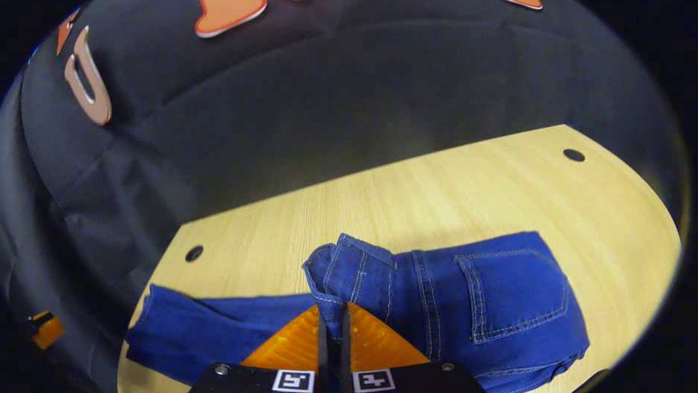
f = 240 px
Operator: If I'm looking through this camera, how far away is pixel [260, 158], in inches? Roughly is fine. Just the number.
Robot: 16
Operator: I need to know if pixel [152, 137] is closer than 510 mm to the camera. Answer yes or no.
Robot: yes
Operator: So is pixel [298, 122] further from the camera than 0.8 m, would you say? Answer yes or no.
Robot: no
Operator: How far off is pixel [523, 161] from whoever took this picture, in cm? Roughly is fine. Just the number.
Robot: 35
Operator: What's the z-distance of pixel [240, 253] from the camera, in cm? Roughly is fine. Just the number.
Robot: 36
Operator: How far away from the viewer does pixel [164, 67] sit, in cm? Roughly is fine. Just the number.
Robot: 23
